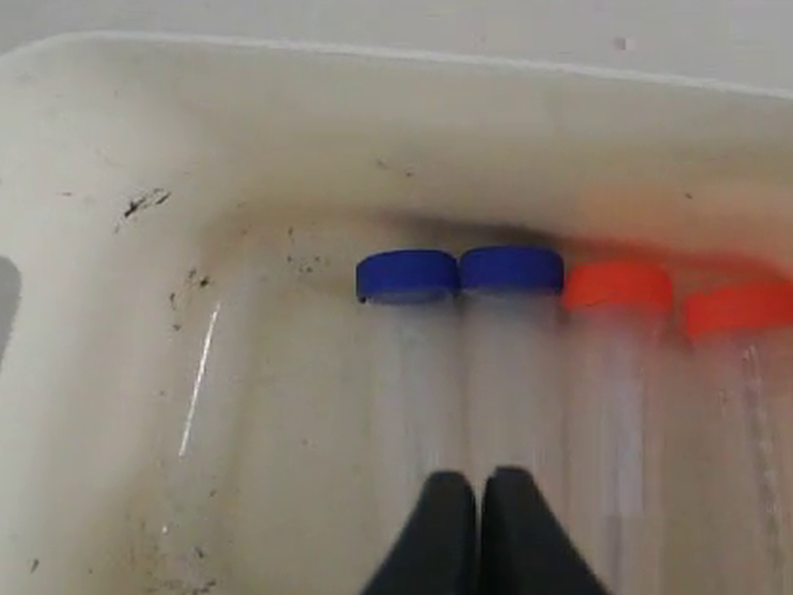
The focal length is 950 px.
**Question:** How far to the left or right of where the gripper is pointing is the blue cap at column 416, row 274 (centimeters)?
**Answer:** 2.1 left

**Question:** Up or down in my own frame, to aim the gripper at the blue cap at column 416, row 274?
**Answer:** down

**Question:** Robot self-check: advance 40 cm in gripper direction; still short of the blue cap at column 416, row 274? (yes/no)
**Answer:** No.

